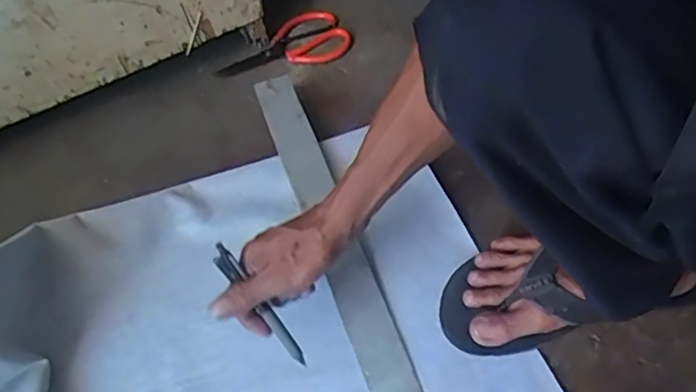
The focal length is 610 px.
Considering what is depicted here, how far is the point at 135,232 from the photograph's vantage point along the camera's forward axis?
65.0cm

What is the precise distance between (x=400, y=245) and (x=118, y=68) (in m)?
0.433

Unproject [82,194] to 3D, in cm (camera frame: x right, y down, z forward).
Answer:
(-33.2, -0.2, 77.0)

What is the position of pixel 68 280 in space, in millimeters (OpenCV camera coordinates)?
(-269, 82, 590)

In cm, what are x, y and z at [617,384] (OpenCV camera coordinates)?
(25.6, 17.9, 57.0)

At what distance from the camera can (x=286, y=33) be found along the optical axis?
0.898 meters

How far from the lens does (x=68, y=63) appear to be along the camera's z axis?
2.452 ft

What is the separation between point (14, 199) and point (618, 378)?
2.321ft

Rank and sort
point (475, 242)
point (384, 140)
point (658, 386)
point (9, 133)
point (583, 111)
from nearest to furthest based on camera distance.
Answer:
point (583, 111)
point (384, 140)
point (658, 386)
point (475, 242)
point (9, 133)

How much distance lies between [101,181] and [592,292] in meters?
0.592

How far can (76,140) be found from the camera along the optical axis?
2.548 feet

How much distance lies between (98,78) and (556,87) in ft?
2.203

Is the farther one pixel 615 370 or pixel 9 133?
pixel 9 133

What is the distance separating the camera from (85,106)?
791 millimetres

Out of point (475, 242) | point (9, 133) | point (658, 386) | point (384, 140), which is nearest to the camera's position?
point (384, 140)

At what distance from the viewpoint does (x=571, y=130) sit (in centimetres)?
28.3

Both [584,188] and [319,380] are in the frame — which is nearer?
[584,188]

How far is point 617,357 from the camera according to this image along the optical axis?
1.925 feet

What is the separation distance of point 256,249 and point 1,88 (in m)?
0.415

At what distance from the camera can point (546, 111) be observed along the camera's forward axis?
0.917 feet

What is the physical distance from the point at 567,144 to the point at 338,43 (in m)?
0.636

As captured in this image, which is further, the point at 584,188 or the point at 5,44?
the point at 5,44

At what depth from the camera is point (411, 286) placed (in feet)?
2.106
